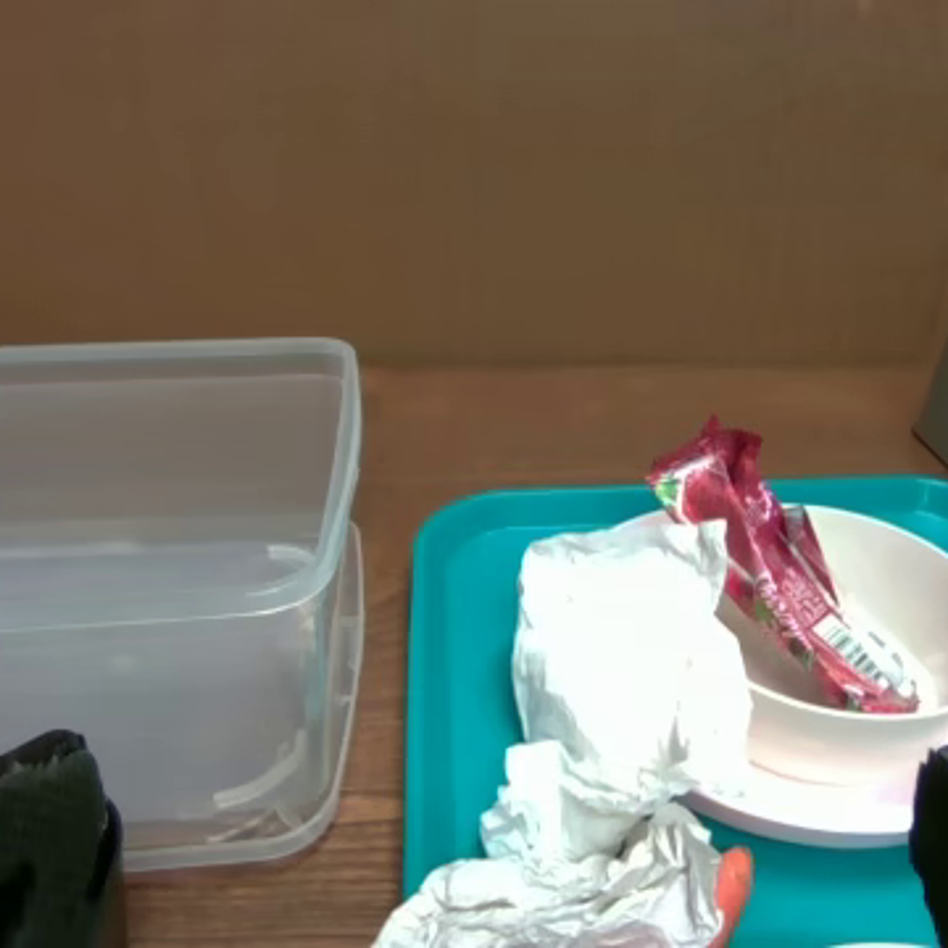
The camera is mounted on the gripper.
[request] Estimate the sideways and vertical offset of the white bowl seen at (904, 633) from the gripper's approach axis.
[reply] 15.6 centimetres right / 13.2 centimetres down.
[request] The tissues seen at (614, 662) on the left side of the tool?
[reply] Nope.
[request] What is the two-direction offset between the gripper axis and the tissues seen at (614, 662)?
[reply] 3.4 centimetres right / 10.3 centimetres down.
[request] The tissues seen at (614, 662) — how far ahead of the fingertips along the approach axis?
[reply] 15.1 centimetres.
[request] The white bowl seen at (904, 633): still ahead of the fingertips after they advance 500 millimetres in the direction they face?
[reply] Nope.
